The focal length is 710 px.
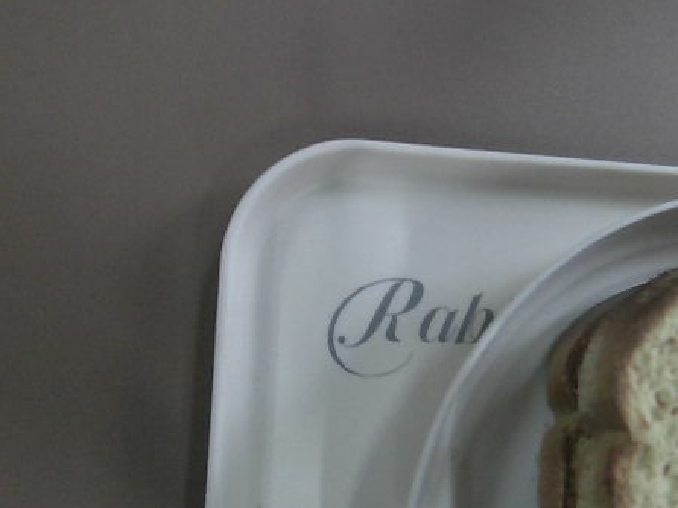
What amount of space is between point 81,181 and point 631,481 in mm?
151

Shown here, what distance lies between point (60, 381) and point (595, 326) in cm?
13.5

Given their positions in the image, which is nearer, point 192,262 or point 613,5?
point 192,262

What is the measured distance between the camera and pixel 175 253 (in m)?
0.191

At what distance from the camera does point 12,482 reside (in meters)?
0.182

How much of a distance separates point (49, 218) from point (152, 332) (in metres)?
0.040

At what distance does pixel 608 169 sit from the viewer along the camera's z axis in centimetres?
20.4

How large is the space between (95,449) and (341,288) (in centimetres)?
7.5

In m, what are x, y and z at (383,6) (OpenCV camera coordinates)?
(0.013, -0.072, 0.206)

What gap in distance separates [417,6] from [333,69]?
32 millimetres

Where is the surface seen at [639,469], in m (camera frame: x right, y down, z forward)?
(0.062, 0.045, 0.143)

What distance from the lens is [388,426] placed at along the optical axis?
0.629 ft

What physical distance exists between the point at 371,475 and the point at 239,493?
0.114ft

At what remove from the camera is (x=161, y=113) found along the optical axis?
195 millimetres

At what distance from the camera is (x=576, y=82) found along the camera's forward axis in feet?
0.696

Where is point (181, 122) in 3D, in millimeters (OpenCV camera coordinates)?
(-42, -36, 195)

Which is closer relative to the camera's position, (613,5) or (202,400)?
(202,400)

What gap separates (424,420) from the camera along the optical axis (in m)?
0.193

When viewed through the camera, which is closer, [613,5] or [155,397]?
[155,397]

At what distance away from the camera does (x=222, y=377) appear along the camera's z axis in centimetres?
18.5

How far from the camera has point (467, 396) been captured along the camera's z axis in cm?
18.6
